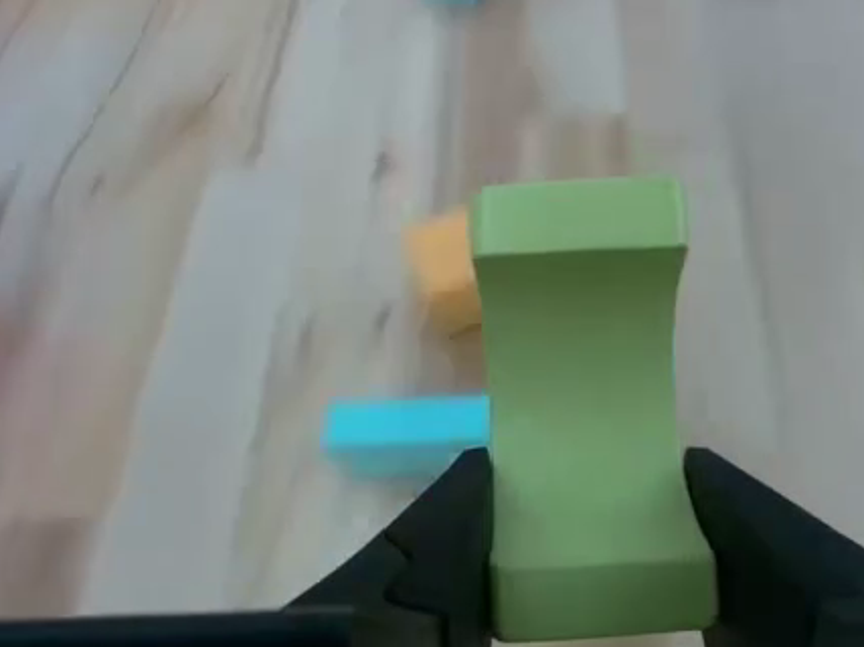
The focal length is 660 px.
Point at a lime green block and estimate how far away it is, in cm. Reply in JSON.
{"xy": [601, 555], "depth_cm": 8.6}
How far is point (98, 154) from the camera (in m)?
0.278
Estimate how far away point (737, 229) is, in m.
0.256
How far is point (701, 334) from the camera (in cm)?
23.5
